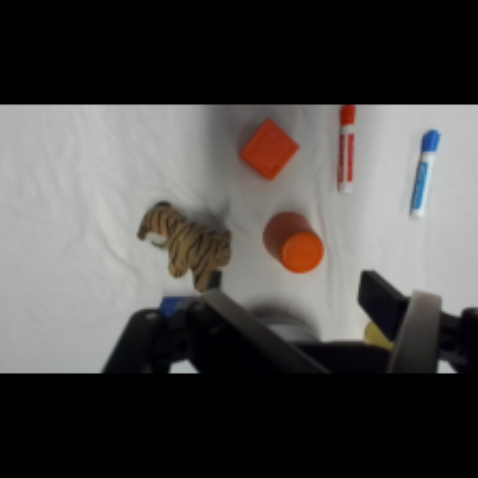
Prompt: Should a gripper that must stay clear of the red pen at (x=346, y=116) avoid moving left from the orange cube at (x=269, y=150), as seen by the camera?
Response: no

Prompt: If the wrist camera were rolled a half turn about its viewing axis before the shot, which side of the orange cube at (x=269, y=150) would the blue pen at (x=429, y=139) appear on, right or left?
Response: left

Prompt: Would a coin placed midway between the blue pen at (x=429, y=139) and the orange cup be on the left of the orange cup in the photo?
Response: no

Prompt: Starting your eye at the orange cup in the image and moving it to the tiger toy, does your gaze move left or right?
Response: left

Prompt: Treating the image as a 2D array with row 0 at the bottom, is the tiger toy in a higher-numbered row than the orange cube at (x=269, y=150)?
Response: no

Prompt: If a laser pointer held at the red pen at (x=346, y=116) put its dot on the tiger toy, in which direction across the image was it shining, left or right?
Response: left

